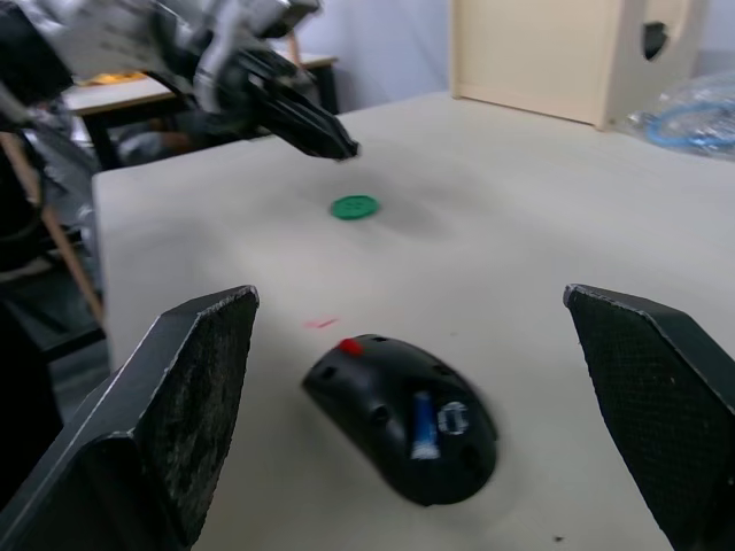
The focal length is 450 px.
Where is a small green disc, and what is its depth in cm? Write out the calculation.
Location: (353, 207)
Edges: (331, 207), (379, 207)
Size in pixels = 379 - 331 = 48 px
Actual size ≈ 4.7 cm
Depth = focal length × actual size / size in pixels = 450 × 4.7 / 48 = 44.1 cm
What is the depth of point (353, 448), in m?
0.222
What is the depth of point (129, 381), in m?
0.061
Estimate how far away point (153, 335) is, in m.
0.069
